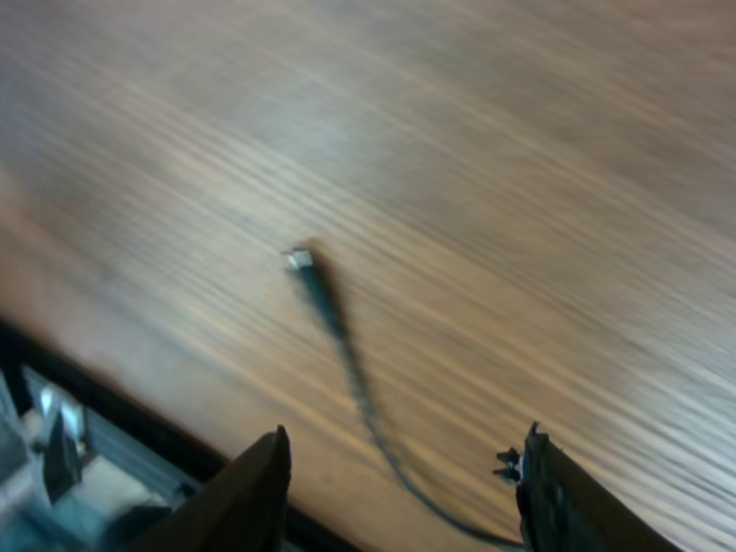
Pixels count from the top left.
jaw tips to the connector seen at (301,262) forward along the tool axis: 10 centimeters.
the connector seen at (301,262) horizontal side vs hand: Left.
